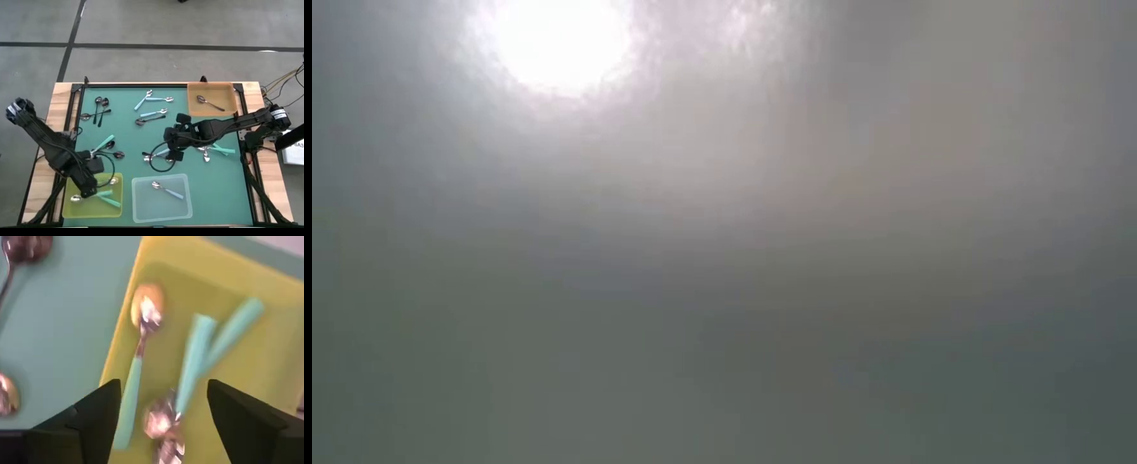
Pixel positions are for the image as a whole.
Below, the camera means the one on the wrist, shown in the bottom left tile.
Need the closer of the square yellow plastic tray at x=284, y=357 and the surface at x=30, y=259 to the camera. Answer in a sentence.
Of the square yellow plastic tray at x=284, y=357 and the surface at x=30, y=259, the lower depth value goes to the surface at x=30, y=259.
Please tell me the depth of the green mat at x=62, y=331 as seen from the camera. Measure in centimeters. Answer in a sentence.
The green mat at x=62, y=331 has a depth from the camera of 21.2 cm.
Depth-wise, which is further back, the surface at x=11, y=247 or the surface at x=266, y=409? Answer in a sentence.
Comparing the surface at x=266, y=409 and the surface at x=11, y=247, the more distant object is the surface at x=11, y=247.
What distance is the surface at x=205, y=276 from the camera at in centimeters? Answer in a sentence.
The camera sees the surface at x=205, y=276 at a depth of 22.5 cm.
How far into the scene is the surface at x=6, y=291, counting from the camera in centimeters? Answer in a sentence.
The distance between the lens and the surface at x=6, y=291 is 19.6 cm.
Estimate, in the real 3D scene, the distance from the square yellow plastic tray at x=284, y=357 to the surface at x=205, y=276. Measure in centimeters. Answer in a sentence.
The distance separating the square yellow plastic tray at x=284, y=357 and the surface at x=205, y=276 is roughly 12.1 cm.
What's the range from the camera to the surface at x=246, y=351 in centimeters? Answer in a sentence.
From the lens, the surface at x=246, y=351 is about 24.8 cm away.
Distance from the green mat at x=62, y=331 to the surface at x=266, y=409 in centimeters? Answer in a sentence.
The estimated distance from the green mat at x=62, y=331 to the surface at x=266, y=409 is 19.8 cm.
